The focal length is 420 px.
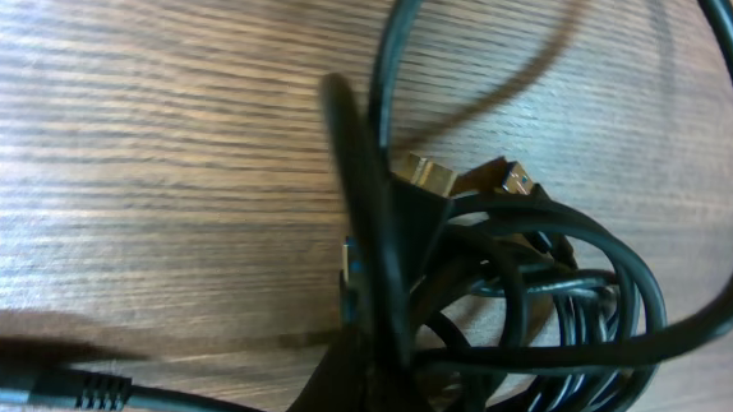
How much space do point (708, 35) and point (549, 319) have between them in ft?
0.400

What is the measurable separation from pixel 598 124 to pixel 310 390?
132mm

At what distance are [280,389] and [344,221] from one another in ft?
0.213

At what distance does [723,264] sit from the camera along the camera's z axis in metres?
0.208

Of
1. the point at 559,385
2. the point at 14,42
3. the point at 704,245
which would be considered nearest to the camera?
the point at 14,42

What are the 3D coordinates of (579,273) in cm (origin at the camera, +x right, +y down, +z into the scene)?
(7.0, 2.2, 13.6)

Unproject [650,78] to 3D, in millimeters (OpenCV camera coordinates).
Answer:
(100, -45, 142)

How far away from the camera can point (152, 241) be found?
108 millimetres

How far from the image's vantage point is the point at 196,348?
125mm

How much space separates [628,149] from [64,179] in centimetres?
17.8

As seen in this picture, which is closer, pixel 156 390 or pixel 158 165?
pixel 158 165

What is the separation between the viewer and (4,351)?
107 mm

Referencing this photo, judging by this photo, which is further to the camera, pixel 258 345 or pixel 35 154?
pixel 258 345

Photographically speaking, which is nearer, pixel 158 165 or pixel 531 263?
pixel 158 165

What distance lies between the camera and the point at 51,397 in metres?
0.109

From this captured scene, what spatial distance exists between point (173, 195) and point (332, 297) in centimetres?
5.8

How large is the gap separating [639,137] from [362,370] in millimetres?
141

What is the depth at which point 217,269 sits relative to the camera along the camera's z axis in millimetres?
117

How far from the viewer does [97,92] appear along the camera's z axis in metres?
0.091

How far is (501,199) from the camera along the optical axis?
125 millimetres

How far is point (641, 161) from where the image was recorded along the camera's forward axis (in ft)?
0.518

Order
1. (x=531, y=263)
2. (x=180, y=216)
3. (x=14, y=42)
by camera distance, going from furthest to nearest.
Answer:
(x=531, y=263)
(x=180, y=216)
(x=14, y=42)

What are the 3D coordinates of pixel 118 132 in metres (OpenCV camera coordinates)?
(-0.057, -0.017, 0.095)
